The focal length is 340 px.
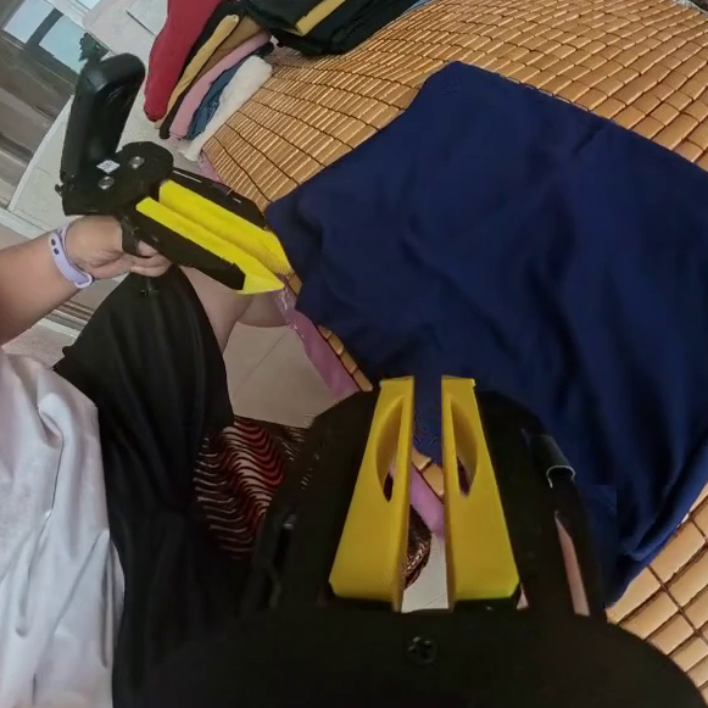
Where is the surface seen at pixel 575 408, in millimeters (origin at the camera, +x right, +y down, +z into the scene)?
(138, 33, 182)

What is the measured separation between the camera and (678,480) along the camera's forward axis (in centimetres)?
12.6

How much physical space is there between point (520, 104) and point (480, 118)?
0.05m

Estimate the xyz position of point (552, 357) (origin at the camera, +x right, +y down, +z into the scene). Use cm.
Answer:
(13.0, 0.1, 19.9)

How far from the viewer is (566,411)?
0.609 ft

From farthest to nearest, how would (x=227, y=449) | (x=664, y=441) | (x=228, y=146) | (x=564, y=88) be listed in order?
1. (x=228, y=146)
2. (x=227, y=449)
3. (x=564, y=88)
4. (x=664, y=441)

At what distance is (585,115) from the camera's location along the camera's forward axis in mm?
238

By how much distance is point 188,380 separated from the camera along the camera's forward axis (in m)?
0.39

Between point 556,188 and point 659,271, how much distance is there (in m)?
0.11

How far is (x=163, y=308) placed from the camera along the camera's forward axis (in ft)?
1.31

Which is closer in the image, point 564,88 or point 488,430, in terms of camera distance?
point 488,430

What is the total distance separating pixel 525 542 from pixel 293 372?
109.0 centimetres

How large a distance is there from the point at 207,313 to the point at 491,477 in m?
0.44

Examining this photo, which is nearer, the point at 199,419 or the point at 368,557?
the point at 368,557

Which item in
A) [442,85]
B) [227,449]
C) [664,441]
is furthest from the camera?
[227,449]

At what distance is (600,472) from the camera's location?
0.531 feet

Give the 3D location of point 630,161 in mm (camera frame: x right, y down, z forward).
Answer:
(227, -177, 205)

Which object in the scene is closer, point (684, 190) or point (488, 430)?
point (488, 430)

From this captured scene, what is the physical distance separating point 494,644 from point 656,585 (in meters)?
0.21

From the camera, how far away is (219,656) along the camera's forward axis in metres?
0.04

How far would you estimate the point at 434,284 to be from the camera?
0.855 ft

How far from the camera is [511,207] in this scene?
0.25 metres

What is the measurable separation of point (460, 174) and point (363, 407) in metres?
0.28
